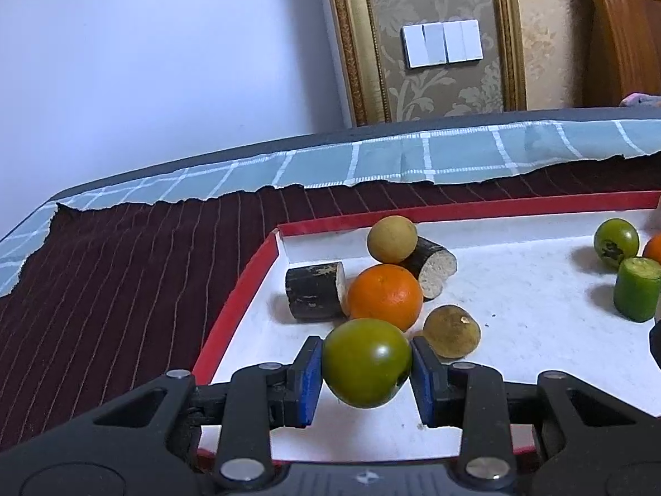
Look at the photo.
Question: Tell me how far it is between the green tomato seen at (367, 362) and the brown round fruit seen at (451, 332). [metres] Answer in a sentence.
Answer: Between the green tomato seen at (367, 362) and the brown round fruit seen at (451, 332), the distance is 0.088 m.

Question: Give me the width of the pale round fruit seen at (392, 239), please. [metres] Answer in a sentence.
Answer: Side to side, the width of the pale round fruit seen at (392, 239) is about 0.031 m.

Question: How far off is the brown round fruit seen at (451, 332) from whoever took this picture, in metres? Answer in a sentence.
Answer: The brown round fruit seen at (451, 332) appears at a camera distance of 0.210 m.

Question: distance camera the red-rimmed tray seen at (236, 315)
[metres] Answer in a sentence.
Answer: The red-rimmed tray seen at (236, 315) lies at roughly 0.243 m from the camera.

